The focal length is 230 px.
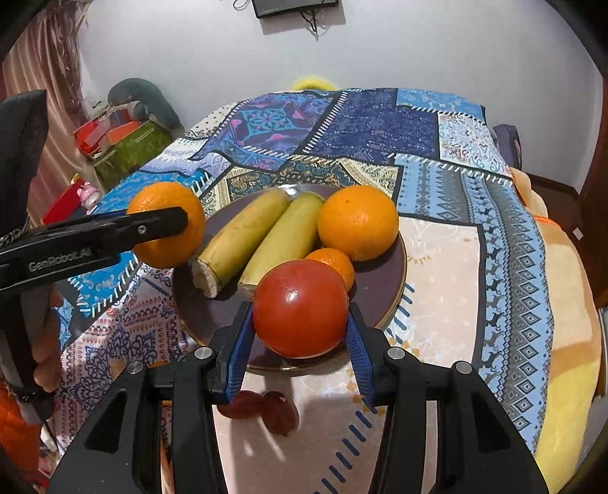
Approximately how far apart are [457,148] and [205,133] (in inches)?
18.51

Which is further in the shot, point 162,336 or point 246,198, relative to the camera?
point 246,198

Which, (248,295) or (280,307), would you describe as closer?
(280,307)

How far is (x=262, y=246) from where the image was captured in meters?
0.170

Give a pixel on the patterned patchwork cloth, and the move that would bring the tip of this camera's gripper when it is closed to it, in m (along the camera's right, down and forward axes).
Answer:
(448, 266), offset (0.123, -0.024, 0.035)

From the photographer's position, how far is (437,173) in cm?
25.9

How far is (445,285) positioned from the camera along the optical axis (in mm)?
156

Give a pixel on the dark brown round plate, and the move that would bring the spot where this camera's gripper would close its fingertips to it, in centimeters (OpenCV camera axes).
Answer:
[384, 293], offset (5.8, -0.8, 2.2)

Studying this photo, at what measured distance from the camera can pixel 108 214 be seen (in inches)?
5.73

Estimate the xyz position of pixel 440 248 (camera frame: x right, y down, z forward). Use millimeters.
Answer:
(124, -3, 177)

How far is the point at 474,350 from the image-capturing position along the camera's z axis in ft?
0.390

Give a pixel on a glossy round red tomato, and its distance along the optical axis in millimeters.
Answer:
(300,309), 94 millimeters

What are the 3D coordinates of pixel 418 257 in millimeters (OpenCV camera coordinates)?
(100, 5, 176)

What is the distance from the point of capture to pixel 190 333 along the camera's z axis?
0.143 metres

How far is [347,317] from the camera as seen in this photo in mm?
103

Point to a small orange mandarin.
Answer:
(334, 264)

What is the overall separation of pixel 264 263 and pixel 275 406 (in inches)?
3.63

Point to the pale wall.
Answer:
(456, 46)

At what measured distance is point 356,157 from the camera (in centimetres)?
30.8

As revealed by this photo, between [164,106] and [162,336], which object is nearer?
[162,336]

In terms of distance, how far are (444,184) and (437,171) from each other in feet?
0.105

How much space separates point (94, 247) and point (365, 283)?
17.1 centimetres
